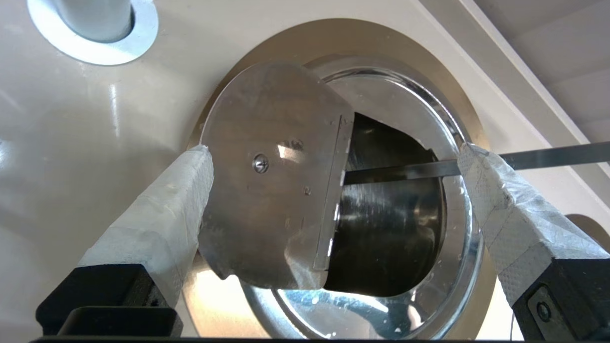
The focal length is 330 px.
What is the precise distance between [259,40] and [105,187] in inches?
5.29

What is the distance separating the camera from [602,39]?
289mm

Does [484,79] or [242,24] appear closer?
[242,24]

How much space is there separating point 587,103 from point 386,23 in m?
0.254

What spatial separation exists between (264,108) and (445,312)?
9.03 inches

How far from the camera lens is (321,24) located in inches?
9.60

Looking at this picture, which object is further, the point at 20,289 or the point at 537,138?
the point at 537,138

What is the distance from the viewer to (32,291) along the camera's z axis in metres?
0.153

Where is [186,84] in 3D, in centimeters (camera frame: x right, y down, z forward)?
(-7.1, -5.2, 19.6)

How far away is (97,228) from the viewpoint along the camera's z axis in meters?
0.167

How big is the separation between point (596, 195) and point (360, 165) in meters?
0.399

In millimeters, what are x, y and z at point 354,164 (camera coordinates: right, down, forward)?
(38, -5, 248)

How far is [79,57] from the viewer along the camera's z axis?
171mm

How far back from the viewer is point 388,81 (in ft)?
0.877

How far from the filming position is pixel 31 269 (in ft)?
0.503

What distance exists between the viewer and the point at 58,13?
0.167m

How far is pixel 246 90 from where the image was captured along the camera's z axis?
6.51 inches

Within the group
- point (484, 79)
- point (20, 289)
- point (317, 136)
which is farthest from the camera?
point (484, 79)

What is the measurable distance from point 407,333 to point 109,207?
0.218m

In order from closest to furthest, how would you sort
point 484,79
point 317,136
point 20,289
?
point 20,289 → point 317,136 → point 484,79

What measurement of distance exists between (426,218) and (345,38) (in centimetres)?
16.1

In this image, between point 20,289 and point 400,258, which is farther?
point 400,258

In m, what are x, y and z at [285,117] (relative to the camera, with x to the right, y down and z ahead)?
(-0.011, -0.031, 0.187)
